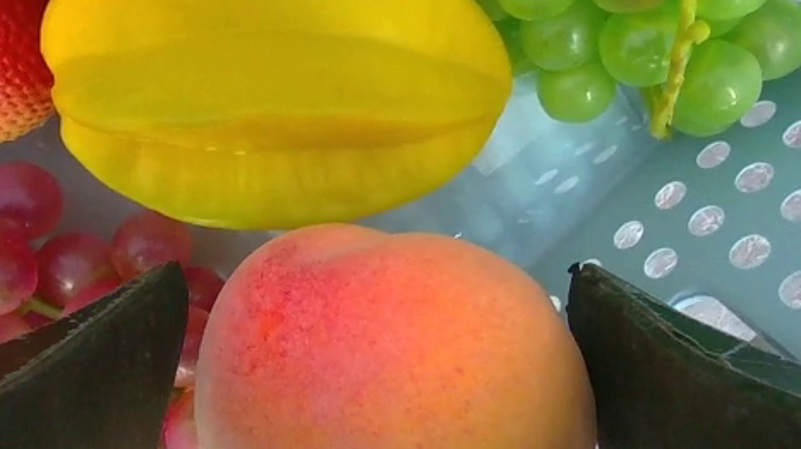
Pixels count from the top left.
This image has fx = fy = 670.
How far is the peach at (393,419) from my fingertips in cm? Format: JSON
Answer:
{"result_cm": 5.8}
